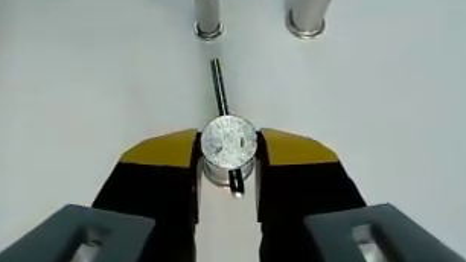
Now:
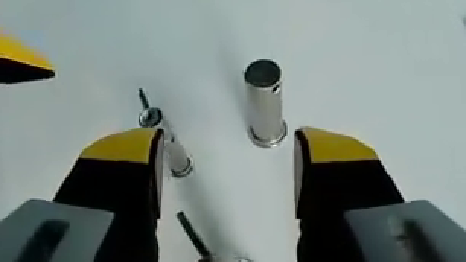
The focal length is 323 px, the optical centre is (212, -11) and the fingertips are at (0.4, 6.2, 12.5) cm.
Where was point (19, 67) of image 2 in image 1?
out of view
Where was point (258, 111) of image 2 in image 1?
out of view
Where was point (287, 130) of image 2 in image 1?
[322, 30]
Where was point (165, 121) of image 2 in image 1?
out of view
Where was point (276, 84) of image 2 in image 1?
out of view
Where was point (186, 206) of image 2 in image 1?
[216, 56]
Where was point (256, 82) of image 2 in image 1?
out of view
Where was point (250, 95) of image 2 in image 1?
out of view
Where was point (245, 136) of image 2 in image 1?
[282, 20]
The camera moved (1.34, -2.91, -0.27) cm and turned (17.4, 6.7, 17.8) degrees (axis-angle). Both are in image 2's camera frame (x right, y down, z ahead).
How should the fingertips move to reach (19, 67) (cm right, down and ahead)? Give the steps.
Same point in image 1: out of view, so can't triangulate
Estimated depth ≈ 16.0 cm
Right of the camera ≈ -11.3 cm
Down from the camera ≈ 4.6 cm
Offset = (right, down, depth) - fingertips = (-11.3, 4.6, 16.0) - (0.4, 6.2, 12.5) = (-11.7, -1.6, 3.5) cm
Between the fingers? no
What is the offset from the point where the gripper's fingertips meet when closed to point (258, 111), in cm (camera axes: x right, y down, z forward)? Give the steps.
Same point in image 1: out of view, so can't triangulate
Estimated depth ≈ 17.3 cm
Right of the camera ≈ 2.6 cm
Down from the camera ≈ 7.0 cm
Offset = (right, down, depth) - fingertips = (2.6, 7.0, 17.3) - (0.4, 6.2, 12.5) = (2.2, 0.8, 4.8) cm
Between the fingers? no
